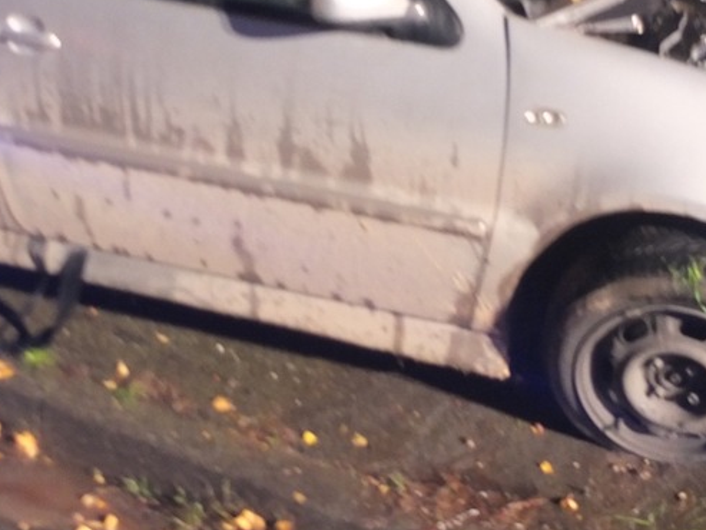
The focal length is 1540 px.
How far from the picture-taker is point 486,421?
15.0 feet

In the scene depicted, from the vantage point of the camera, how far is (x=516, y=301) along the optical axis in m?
4.25

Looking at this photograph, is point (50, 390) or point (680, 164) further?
point (50, 390)

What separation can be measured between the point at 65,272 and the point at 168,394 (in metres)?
0.51

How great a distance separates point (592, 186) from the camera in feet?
13.1

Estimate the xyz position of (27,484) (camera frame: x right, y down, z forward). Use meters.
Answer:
(-0.92, 0.62, 4.40)

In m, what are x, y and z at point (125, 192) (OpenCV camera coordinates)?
(-0.67, -0.21, 4.55)

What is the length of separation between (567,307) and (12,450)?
1692 millimetres

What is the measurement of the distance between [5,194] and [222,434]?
3.44ft

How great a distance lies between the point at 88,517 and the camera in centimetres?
424

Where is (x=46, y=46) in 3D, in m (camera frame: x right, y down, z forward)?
(-0.90, -0.64, 4.49)

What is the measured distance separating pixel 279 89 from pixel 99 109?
605mm

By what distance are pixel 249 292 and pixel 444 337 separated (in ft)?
1.96

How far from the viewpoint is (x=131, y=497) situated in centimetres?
434

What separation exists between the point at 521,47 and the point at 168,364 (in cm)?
161

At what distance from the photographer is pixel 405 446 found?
14.5 ft

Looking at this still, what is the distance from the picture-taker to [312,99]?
4.17 m

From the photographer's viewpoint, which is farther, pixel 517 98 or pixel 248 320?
pixel 248 320

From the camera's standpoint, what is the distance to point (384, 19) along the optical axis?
3980 millimetres

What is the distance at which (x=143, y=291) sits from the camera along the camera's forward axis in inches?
184
